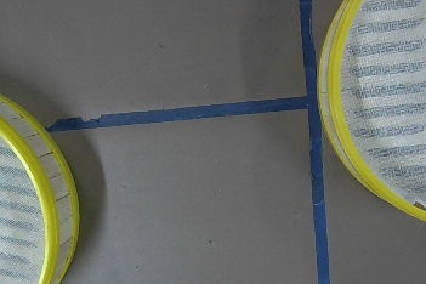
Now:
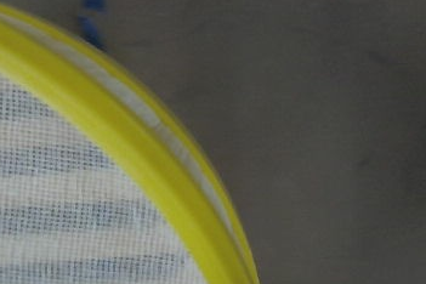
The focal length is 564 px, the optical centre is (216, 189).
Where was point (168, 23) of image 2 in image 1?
out of view
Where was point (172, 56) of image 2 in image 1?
out of view
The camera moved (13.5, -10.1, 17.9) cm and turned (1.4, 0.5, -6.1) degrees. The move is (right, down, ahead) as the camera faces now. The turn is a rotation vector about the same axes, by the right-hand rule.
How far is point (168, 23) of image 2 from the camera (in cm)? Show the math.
Match in image 1: out of view, so can't triangulate
Depth by eye: about 25.8 cm
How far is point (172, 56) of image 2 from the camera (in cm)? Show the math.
Match in image 1: out of view, so can't triangulate
Depth by eye: about 25.9 cm
